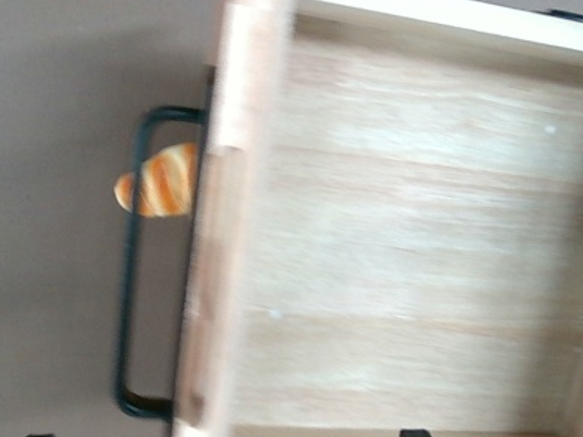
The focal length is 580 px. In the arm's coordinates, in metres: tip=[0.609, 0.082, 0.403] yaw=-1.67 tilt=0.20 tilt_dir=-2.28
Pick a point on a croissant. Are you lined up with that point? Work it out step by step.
Croissant: pixel (168, 174)
Spot straight below the gripper: (200, 277)
Gap right in the image ≈ -0.012 m
Gap up in the image ≈ 0.001 m
Image right, in the arm's axes = (cos(yaw), sin(yaw)) = (cos(-1.67), sin(-1.67)) = (-0.099, -0.995)
Image up, in the arm's axes = (-sin(yaw), cos(yaw)) = (0.995, -0.099)
Move = gap right × image right + gap up × image up = -0.012 × (-0.099, -0.995) + 0.001 × (0.995, -0.099) = (0.002, 0.012) m
Goal = tip + move = (0.609, 0.082) + (0.002, 0.012) = (0.611, 0.094) m
Length of the move = √(0.002² + 0.012²) = 0.012 m
Lined up (within 0.02 m)? 0.012 < 0.02, so yes
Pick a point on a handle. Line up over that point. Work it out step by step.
Handle: pixel (138, 406)
Spot straight below the gripper: (200, 277)
Gap right in the image ≈ -0.035 m
Gap up in the image ≈ -0.083 m
Image right, in the arm's axes = (cos(yaw), sin(yaw)) = (cos(-1.67), sin(-1.67)) = (-0.099, -0.995)
Image up, in the arm's axes = (-sin(yaw), cos(yaw)) = (0.995, -0.099)
Move = gap right × image right + gap up × image up = -0.035 × (-0.099, -0.995) + (-0.083) × (0.995, -0.099) = (-0.079, 0.043) m
Goal = tip + move = (0.609, 0.082) + (-0.079, 0.043) = (0.530, 0.125) m
Length of the move = √((-0.079)² + 0.043²) = 0.090 m
Lined up before moving (within 0.02 m)? 0.090 ≥ 0.02, so no
